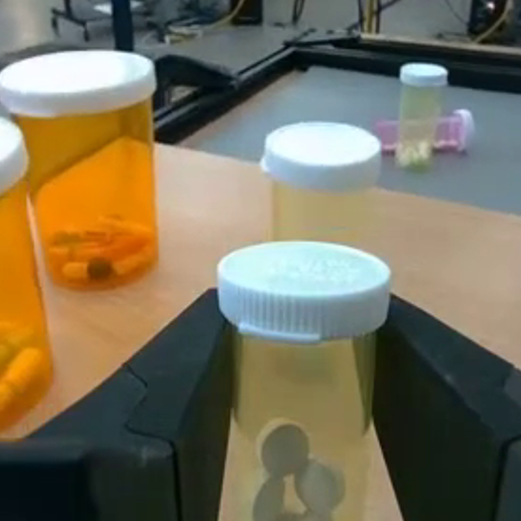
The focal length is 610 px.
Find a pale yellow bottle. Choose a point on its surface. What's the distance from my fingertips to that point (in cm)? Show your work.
Where the fingertips would meet: pixel (299, 316), depth ≈ 11.0 cm
Pale yellow bottle: pixel (299, 378), depth ≈ 8.2 cm
Ahead = object depth − fingertip depth = 8.2 − 11.0 = -2.8 cm
Right of the fingertips ≈ -0.3 cm
Down from the fingertips ≈ 0.4 cm
Straight-line distance = √(ahead² + right² + down²) = √((-2.8)² + (-0.3)² + 0.4²) = 2.8 cm
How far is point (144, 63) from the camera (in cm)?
19.2
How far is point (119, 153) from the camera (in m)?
0.18
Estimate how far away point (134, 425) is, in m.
0.06
